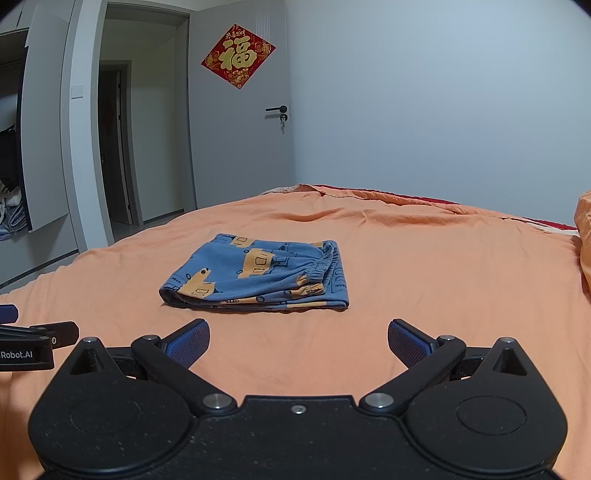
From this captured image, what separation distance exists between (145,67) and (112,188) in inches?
73.30

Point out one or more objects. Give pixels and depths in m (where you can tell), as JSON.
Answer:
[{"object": "orange pillow", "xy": [584, 236]}, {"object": "red paper decoration", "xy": [238, 55], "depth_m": 1.801}, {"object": "grey door", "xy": [240, 148], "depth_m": 2.120}]

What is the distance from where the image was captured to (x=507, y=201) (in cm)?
138.0

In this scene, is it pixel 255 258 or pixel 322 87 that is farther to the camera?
pixel 322 87

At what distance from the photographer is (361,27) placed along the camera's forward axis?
1.47 metres

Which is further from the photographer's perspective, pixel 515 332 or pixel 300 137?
pixel 300 137

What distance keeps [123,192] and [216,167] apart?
78.85 inches

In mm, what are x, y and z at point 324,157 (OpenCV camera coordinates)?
(189, -774, 2028)

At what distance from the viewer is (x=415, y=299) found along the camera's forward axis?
35.0cm

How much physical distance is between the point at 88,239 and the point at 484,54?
293.2 cm

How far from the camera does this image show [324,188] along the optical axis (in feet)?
3.32

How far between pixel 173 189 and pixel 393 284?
378.1 cm

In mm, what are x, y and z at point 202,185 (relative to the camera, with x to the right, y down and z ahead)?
(-867, -635, 2290)

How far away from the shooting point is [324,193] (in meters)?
0.99

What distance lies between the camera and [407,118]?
5.214 feet

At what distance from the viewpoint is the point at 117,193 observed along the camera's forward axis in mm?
3325

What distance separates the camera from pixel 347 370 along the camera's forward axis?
0.804ft

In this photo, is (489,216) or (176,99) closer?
(489,216)
